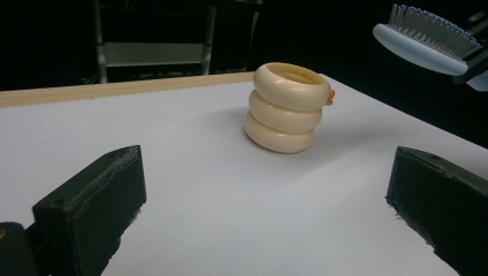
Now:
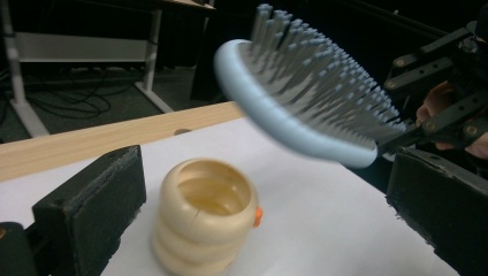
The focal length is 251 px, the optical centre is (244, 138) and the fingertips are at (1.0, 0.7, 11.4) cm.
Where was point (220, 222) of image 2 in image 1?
[303, 88]
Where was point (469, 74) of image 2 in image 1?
out of view
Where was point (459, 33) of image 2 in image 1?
out of view
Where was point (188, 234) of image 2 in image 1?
[278, 100]
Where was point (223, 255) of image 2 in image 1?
[303, 128]
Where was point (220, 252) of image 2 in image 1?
[301, 122]
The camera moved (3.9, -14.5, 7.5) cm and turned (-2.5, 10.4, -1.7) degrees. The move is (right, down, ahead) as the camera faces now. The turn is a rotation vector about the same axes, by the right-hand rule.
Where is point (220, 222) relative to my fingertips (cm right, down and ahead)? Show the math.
In image 1: (303, 88)
Lens distortion: small
Corrected for the turn = (303, 88) rotated by (2.5, -10.4, 1.7) degrees = (258, 79)
Parallax in y = 79 - 222 = -143 px
Pixels from centre = 79 - 138 = -59 px
Depth = (focal length * move down - pixels from centre * move ahead) / parallax = (251 * (-14.5) - (-59) * 7.5) / (-143) = (-3639.5 - (-442.5)) / (-143) = -3197 / (-143) = 22.4 cm
Right of the camera = (x - centre x) * depth / focal length = (220 - 244) * 22.4 / 251 = -2.1 cm
Down from the camera = (y - centre y) * depth / focal length = (222 - 138) * 22.4 / 251 = 7.5 cm
Offset = (right, down, depth) - fingertips = (-2.1, 7.5, 22.4) - (1.0, 0.7, 11.4) = (-3.1, 6.8, 11.0) cm
Would the fingertips close on that exact spot? no
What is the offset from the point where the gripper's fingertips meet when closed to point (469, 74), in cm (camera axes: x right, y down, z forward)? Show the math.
In image 1: out of view, so can't triangulate
Depth: about 17.4 cm
Right of the camera: about 15.8 cm
Down from the camera: about -4.5 cm
Offset = (right, down, depth) - fingertips = (15.8, -4.5, 17.4) - (1.0, 0.7, 11.4) = (14.8, -5.2, 6.0) cm
Would the fingertips close on that exact spot? no
